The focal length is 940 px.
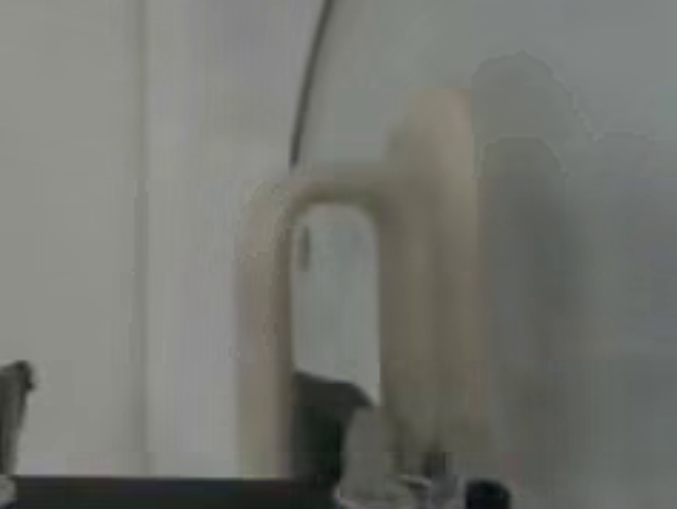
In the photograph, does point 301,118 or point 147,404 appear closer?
point 301,118

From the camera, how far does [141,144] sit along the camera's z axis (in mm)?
576

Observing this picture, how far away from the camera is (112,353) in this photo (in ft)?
1.931

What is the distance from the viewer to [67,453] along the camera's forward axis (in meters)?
0.587

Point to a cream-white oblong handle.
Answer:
(392, 284)

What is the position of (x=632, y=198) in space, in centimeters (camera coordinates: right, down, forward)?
(5.9, -1.2, 21.5)

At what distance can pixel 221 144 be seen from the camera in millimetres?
450

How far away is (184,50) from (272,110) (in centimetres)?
12.8

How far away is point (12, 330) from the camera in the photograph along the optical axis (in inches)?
22.21

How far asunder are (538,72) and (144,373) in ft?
1.342

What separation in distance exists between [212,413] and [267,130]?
0.156m

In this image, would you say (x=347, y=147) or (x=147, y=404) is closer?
(x=347, y=147)

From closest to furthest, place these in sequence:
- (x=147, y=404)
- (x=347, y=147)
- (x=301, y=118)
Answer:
1. (x=347, y=147)
2. (x=301, y=118)
3. (x=147, y=404)

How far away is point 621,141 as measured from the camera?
217 mm

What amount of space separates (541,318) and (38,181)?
0.392 meters

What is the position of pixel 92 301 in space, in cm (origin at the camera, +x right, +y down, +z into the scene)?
(-15.4, 3.1, 58.0)

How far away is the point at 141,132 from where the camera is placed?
57.5cm

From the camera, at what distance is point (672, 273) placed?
0.683ft
